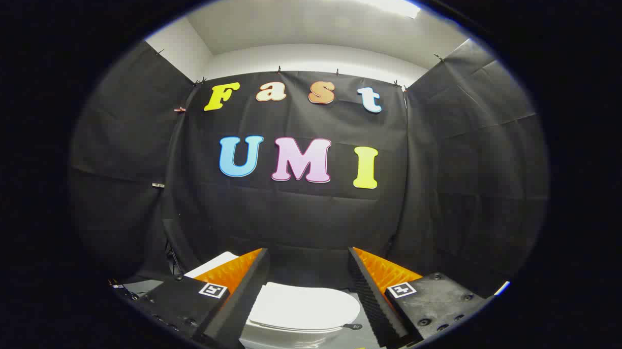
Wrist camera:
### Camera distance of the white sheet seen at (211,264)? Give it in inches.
17.8 in

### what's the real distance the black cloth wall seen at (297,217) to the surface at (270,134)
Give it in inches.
24.2 in

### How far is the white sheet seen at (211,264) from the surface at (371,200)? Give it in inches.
35.7 in

